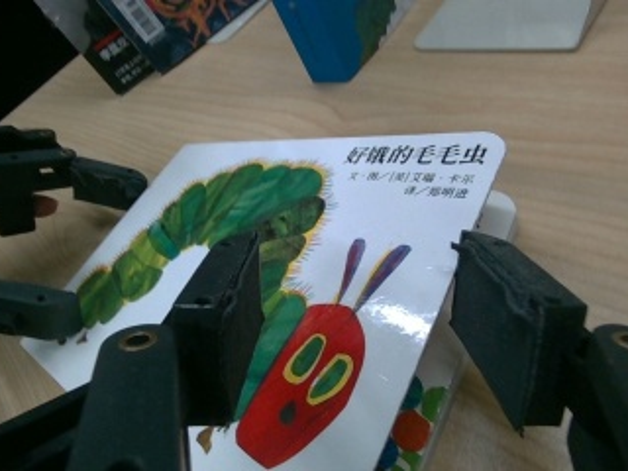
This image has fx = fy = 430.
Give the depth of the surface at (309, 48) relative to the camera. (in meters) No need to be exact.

Roughly 0.23 meters.

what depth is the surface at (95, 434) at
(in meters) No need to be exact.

About 0.05 meters from the camera.

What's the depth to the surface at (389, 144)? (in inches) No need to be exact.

Roughly 6 inches.

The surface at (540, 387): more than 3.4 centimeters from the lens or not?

yes

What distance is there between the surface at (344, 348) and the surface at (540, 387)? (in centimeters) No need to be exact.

Somewhere around 4 centimeters.

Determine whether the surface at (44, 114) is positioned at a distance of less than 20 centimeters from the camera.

no

